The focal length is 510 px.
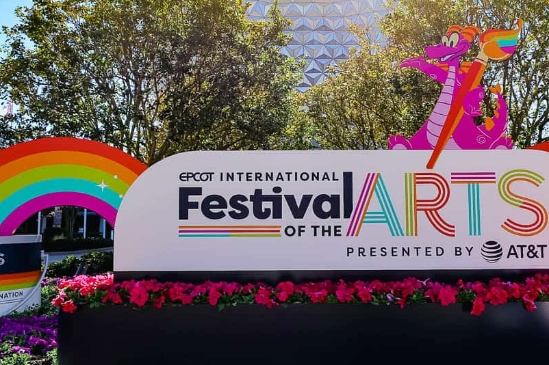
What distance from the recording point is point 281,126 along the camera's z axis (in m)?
19.2

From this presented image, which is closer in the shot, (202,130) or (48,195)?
(48,195)

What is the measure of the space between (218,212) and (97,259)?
45.4ft

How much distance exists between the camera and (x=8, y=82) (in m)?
17.3

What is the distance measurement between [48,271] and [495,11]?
1749cm

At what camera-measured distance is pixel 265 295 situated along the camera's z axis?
5272 mm

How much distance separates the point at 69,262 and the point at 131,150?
4.54m

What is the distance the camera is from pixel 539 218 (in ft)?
18.5

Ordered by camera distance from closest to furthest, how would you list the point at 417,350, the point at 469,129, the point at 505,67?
the point at 417,350 < the point at 469,129 < the point at 505,67

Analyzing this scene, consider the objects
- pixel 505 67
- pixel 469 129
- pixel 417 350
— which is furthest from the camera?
pixel 505 67

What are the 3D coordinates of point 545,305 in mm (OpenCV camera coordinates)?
(2805, 1278, 5102)

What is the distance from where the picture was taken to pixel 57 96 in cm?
1706

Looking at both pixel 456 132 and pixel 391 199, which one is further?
pixel 456 132

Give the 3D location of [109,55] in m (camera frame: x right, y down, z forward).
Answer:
(-5.42, -4.20, 17.07)

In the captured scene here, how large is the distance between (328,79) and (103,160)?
17900mm

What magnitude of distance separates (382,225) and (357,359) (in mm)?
1513

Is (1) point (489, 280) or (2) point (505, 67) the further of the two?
(2) point (505, 67)

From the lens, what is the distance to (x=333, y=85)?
84.2 feet

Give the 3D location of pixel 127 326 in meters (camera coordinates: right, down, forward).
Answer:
(-1.52, 1.49, 5.36)

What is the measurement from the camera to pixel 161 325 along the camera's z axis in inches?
210

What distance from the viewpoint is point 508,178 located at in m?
5.70

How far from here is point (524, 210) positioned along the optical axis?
18.5ft

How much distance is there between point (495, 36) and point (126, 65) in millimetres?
12429
